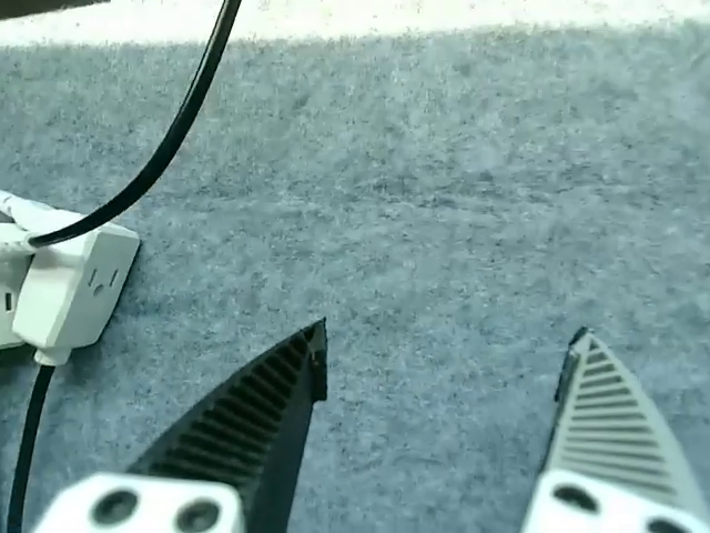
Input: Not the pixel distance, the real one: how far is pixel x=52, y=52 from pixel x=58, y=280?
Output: about 11.2 cm
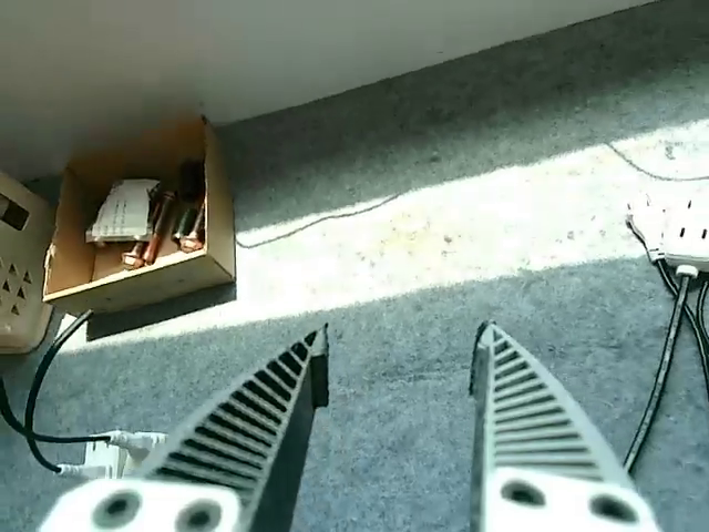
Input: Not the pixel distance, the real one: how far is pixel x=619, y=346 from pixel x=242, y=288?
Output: about 28.6 cm
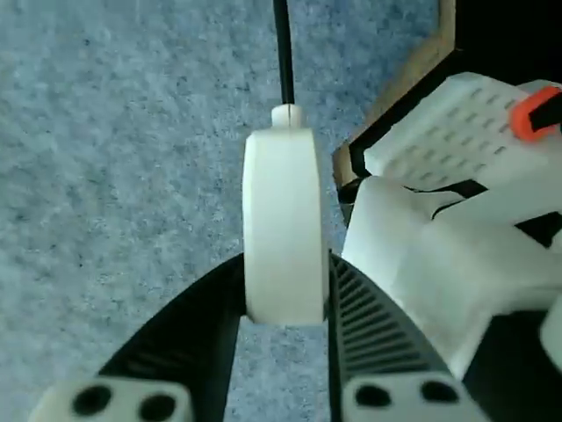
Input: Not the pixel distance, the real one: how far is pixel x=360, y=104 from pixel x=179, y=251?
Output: about 10.2 cm
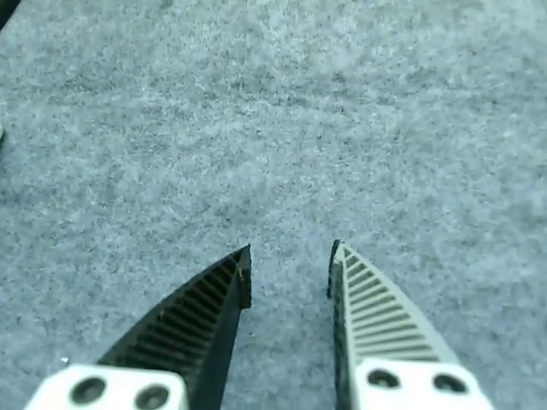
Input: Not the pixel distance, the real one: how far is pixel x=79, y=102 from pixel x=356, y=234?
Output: about 12.0 cm
